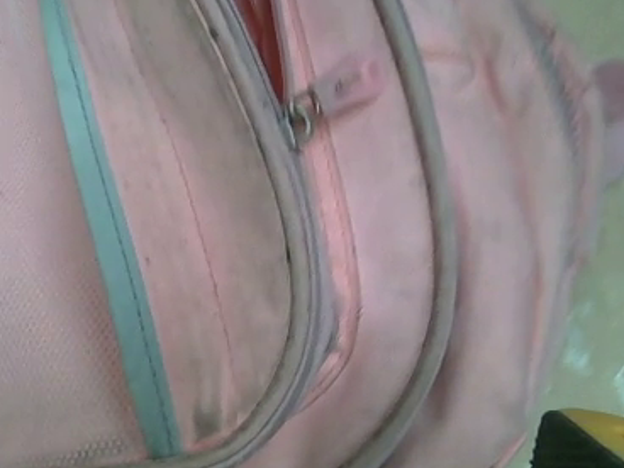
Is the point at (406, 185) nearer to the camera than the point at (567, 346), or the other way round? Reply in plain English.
Of the point at (406, 185) and the point at (567, 346), the one nearer the lens is the point at (406, 185).
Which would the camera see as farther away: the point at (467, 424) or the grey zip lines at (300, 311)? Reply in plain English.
As for the point at (467, 424) and the grey zip lines at (300, 311), the farther away is the point at (467, 424).
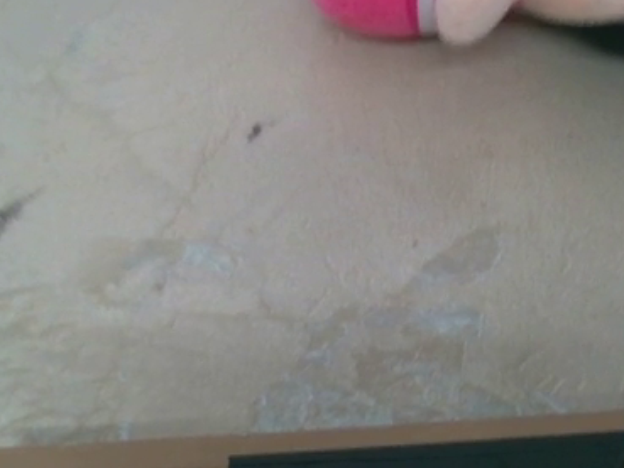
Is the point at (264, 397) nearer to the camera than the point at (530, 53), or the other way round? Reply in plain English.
Of the point at (264, 397) and the point at (530, 53), the one nearer the lens is the point at (264, 397).
